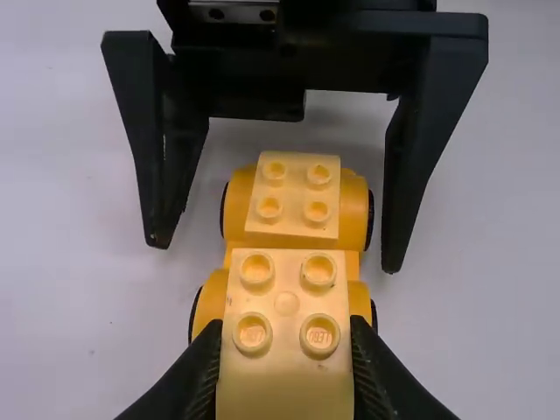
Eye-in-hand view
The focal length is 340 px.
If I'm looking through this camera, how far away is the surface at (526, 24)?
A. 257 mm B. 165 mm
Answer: A.
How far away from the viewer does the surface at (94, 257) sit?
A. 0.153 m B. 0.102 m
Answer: A.
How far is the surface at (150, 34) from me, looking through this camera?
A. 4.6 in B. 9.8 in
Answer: A.
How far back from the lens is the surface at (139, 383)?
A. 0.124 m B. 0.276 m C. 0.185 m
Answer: A.
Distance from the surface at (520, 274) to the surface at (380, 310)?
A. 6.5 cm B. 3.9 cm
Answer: A.
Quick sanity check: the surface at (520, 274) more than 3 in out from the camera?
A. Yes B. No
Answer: A.
